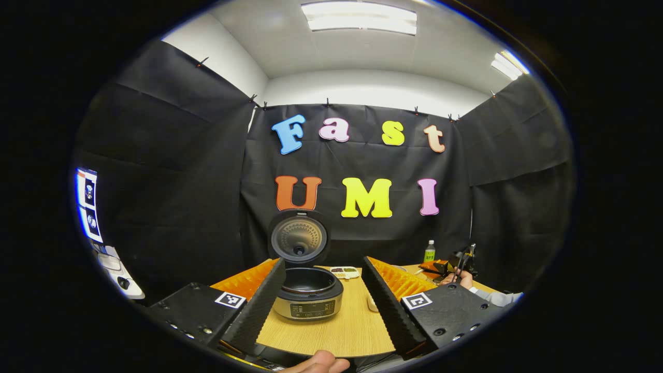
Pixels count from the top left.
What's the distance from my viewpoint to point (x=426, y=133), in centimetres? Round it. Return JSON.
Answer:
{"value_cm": 106}
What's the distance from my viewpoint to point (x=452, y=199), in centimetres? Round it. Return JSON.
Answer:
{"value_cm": 92}
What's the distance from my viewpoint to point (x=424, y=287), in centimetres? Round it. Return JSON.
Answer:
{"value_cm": 8}
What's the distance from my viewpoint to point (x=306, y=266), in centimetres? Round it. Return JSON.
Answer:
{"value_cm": 55}
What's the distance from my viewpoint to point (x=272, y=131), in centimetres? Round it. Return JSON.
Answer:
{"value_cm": 116}
